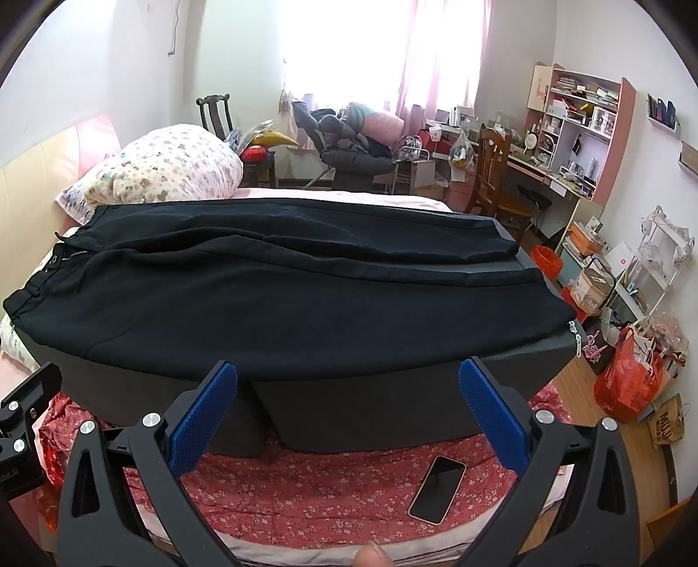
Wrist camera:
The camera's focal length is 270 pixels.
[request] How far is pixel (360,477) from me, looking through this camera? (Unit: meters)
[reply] The depth is 0.39 m.
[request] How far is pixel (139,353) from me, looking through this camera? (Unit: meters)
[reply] The depth is 0.17 m.
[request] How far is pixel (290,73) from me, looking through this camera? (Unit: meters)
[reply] The depth is 1.73 m.
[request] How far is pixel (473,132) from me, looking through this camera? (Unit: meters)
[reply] The depth is 1.86 m.
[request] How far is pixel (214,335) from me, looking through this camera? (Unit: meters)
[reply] The depth is 0.21 m.
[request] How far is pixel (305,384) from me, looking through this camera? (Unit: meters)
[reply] The depth is 0.26 m.
